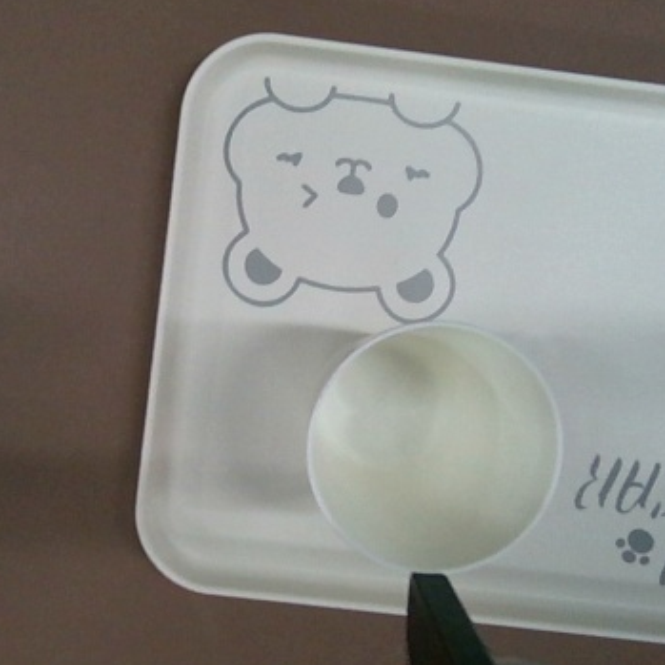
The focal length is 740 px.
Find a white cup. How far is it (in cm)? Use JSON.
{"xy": [433, 425], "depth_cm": 30.3}
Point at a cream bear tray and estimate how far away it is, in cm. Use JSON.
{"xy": [641, 231], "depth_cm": 29.9}
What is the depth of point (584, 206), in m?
0.298
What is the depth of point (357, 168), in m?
0.296
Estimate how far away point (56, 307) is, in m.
0.301
